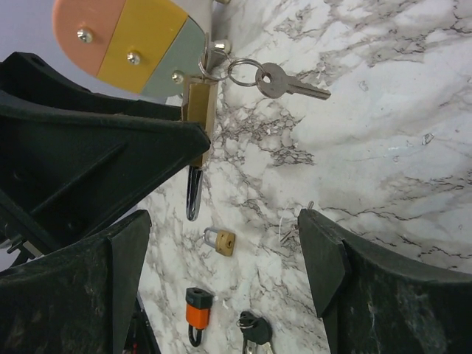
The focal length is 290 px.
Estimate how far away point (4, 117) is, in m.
0.12
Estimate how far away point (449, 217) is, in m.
0.18
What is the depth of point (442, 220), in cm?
18.6
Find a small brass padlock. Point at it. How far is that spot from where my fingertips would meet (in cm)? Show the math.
Where the fingertips would meet: pixel (224, 214), depth ≈ 14.9 cm
Small brass padlock: pixel (223, 243), depth ≈ 36.9 cm
Forward = object depth - fingertip depth = 36.9 - 14.9 = 22.0 cm
Right of the fingertips ≈ -1.0 cm
Down from the fingertips ≈ 6.5 cm
Total distance = √(forward² + right² + down²) = √(22.0² + (-1.0)² + 6.5²) = 23.0 cm
